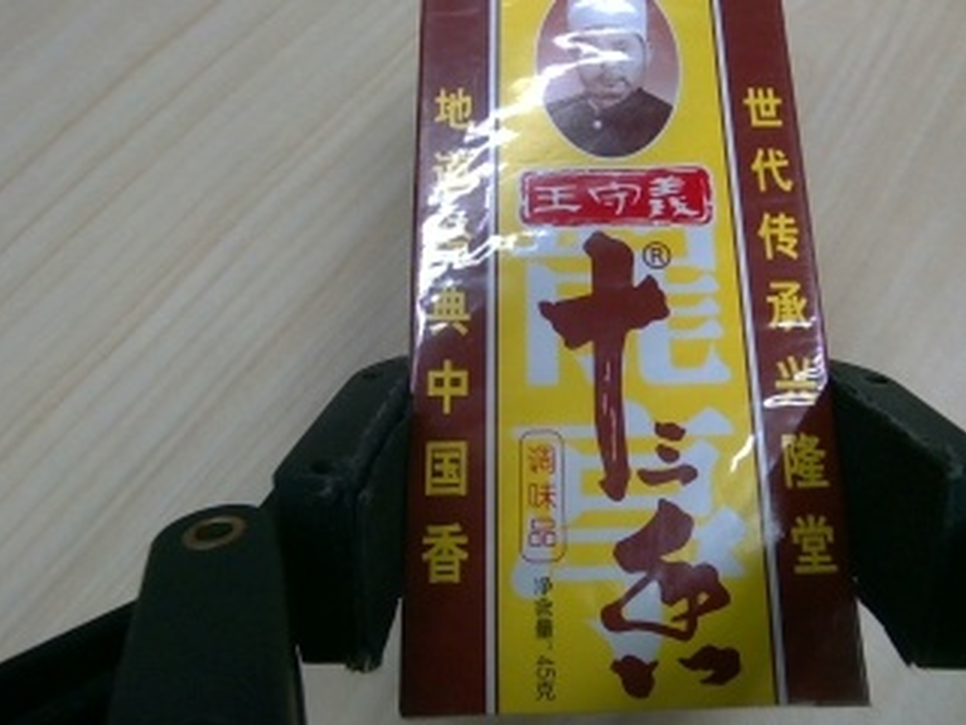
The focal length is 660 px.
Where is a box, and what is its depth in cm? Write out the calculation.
Pixel: (632, 581)
Edge pixels: (415, 357), (825, 357)
Span in the image = 825 − 415 = 410 px
Actual span ≈ 5.1 cm
Distance = focal length × actual span / span in the image = 660 × 5.1 / 410 = 8.2 cm
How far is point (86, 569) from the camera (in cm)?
13.2
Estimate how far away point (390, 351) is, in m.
0.142
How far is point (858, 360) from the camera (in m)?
0.137
